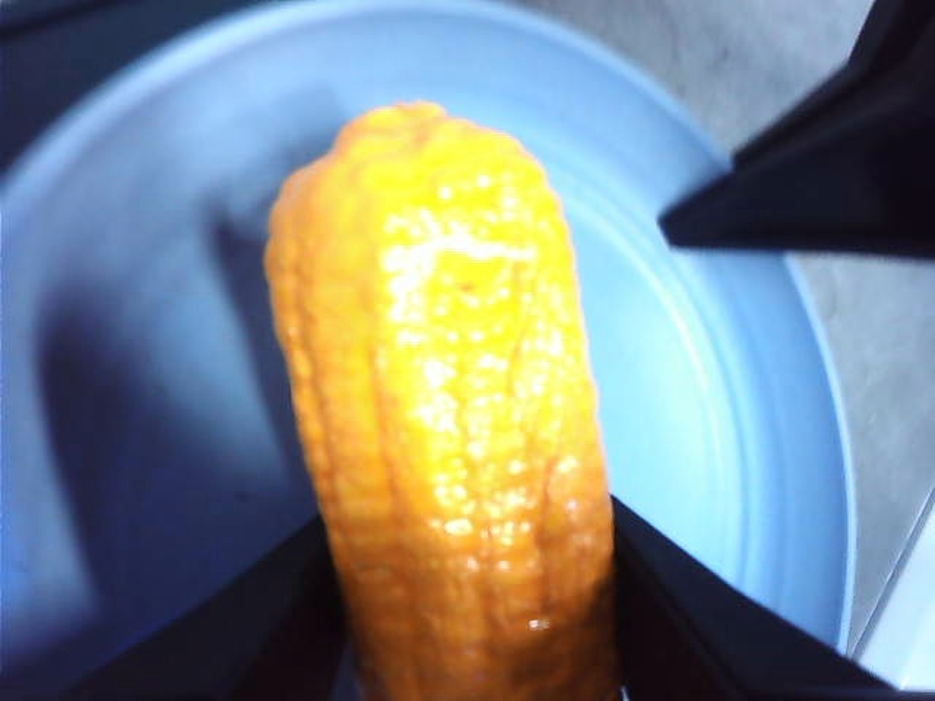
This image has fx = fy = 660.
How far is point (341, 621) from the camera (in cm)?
10.7
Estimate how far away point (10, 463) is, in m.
0.131
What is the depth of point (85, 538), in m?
0.137
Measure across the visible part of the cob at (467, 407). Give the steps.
True size ~ 4.3 cm
Opposite edges: (301, 433), (593, 389)
Size in pixels = sqrt((593 - 301)**2 + (433 - 389)**2) = 295 px
